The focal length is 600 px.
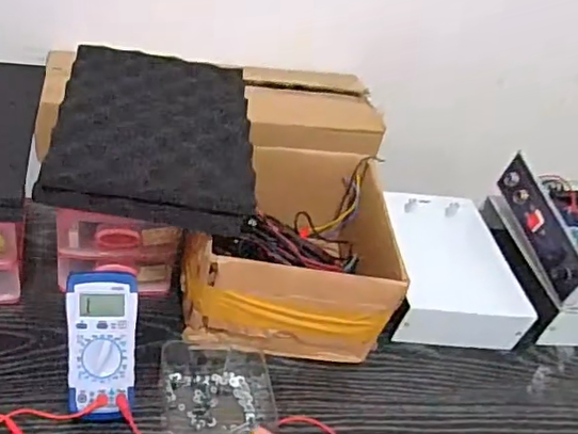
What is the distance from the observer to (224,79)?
72.6cm

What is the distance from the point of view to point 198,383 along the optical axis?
60.2cm

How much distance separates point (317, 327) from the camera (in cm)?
62.8

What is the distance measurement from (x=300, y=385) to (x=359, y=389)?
0.217 feet

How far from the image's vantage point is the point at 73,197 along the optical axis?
0.526m

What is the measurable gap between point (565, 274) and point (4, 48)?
1258mm

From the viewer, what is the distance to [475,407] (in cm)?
68.1

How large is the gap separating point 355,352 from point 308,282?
0.405 feet

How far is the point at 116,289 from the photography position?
0.546m

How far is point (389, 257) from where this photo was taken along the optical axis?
65.2cm

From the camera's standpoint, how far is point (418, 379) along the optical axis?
69.0 cm

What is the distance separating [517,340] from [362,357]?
0.191 meters

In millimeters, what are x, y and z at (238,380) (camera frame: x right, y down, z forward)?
(-55, 172, 618)

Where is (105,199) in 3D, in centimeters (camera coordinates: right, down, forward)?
(-17.1, -1.5, 53.6)

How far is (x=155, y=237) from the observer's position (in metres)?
0.626

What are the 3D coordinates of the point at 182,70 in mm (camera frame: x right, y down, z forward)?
(-127, -166, 702)
